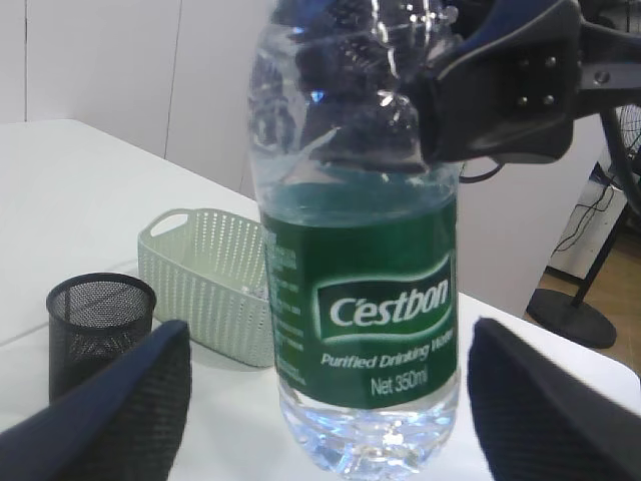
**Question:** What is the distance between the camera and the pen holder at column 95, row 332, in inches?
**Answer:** 14.8 inches

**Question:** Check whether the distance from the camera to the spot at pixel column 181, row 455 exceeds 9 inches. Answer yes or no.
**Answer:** yes

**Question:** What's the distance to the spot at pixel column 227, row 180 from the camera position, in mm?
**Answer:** 1659 millimetres

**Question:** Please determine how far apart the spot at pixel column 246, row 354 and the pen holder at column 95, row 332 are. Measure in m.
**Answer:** 0.173 metres

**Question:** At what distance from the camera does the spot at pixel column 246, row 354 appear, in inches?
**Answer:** 20.1 inches

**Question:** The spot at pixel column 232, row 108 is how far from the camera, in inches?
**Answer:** 59.7 inches

